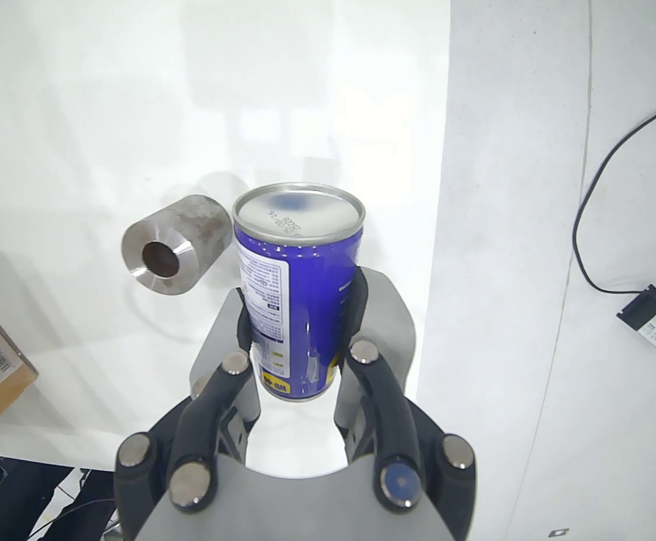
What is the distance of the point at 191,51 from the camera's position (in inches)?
4.98

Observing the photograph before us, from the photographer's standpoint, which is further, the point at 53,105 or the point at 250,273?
the point at 53,105

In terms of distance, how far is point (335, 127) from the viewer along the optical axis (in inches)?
5.58

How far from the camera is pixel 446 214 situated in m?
0.738

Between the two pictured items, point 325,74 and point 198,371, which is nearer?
point 198,371

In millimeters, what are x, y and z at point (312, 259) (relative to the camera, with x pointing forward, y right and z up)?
(86, -5, 2)

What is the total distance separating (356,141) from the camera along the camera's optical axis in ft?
0.474

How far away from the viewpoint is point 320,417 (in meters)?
0.251

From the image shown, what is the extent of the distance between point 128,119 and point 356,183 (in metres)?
0.126

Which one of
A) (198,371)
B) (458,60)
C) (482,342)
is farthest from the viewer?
(482,342)

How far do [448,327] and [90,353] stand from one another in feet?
2.872

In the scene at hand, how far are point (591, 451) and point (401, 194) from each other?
1625mm

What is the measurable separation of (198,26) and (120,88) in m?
0.052

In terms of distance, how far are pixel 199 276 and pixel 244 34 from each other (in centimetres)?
11.4

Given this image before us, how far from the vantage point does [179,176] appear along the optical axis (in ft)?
0.505

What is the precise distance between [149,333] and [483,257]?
0.803 meters

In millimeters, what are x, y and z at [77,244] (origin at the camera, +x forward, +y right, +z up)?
(175, -170, 17)

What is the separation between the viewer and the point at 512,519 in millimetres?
1362

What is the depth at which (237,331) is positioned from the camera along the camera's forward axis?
0.325 ft

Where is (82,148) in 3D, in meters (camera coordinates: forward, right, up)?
(0.147, -0.140, 0.069)

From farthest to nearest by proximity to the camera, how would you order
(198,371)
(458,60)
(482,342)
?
(482,342)
(458,60)
(198,371)

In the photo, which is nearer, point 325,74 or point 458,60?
point 325,74

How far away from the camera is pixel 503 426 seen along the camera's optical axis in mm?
1064
